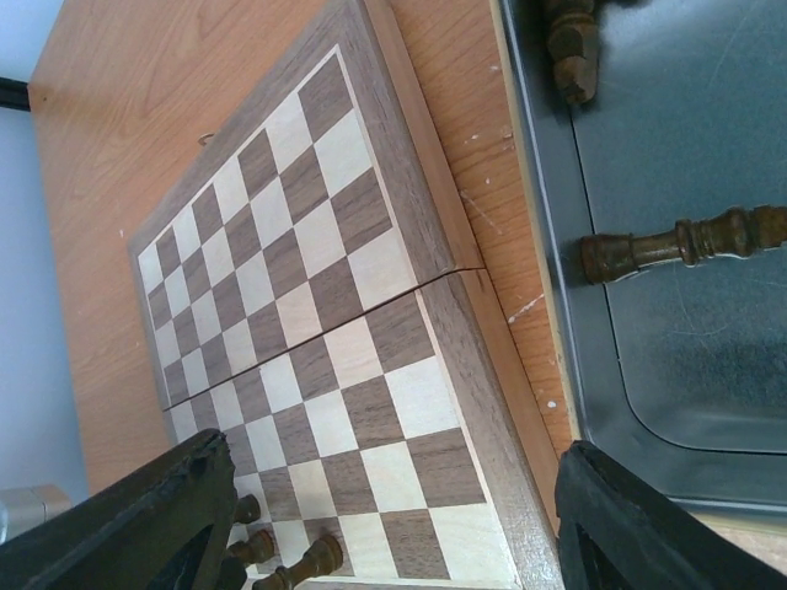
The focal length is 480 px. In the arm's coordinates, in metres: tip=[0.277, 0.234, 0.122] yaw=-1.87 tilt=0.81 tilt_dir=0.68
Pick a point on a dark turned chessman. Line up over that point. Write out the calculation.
Dark turned chessman: at (742, 232)
Where the gripper would land: (571, 375)
Offset right in the picture ≈ 0.044 m
Offset up in the picture ≈ 0.046 m
Picture right, in the arm's axes = (cos(yaw), sin(yaw)) = (cos(-1.87), sin(-1.87)) = (-0.295, -0.956)
Picture up, in the arm's axes = (-sin(yaw), cos(yaw)) = (0.956, -0.295)
Move = offset right * picture right + offset up * picture up = 0.044 * (-0.295, -0.956) + 0.046 * (0.956, -0.295) = (0.031, -0.056) m
New position = tip + move = (0.277, 0.234) + (0.031, -0.056) = (0.308, 0.178) m
Length of the move = sqrt(0.031^2 + (-0.056)^2) = 0.064 m
Lined up before moving (within 0.02 m)? 0.064 >= 0.02, so no
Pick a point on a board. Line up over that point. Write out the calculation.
Board: at (373, 435)
Where the gripper would land: (571, 375)
Offset right in the picture ≈ -0.091 m
Offset up in the picture ≈ -0.042 m
Picture right, in the arm's axes = (cos(yaw), sin(yaw)) = (cos(-1.87), sin(-1.87)) = (-0.295, -0.956)
Picture up, in the arm's axes = (-sin(yaw), cos(yaw)) = (0.956, -0.295)
Move = offset right * picture right + offset up * picture up = -0.091 * (-0.295, -0.956) + (-0.042) * (0.956, -0.295) = (-0.013, 0.099) m
New position = tip + move = (0.277, 0.234) + (-0.013, 0.099) = (0.264, 0.333) m
Length of the move = sqrt((-0.013)^2 + 0.099^2) = 0.100 m
Lined up before moving (within 0.02 m)? 0.100 >= 0.02, so no
